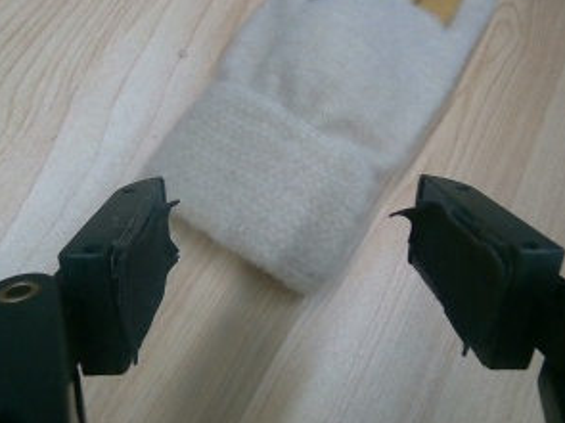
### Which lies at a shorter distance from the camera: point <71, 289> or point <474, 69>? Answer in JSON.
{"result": "point <71, 289>"}

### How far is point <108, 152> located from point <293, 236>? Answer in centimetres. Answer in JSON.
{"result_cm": 7.7}

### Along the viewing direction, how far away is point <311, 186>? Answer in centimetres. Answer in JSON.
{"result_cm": 14.4}

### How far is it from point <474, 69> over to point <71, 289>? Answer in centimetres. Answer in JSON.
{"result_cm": 20.0}

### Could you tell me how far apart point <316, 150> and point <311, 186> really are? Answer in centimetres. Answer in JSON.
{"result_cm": 1.4}

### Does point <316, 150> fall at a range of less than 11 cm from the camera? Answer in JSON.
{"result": false}

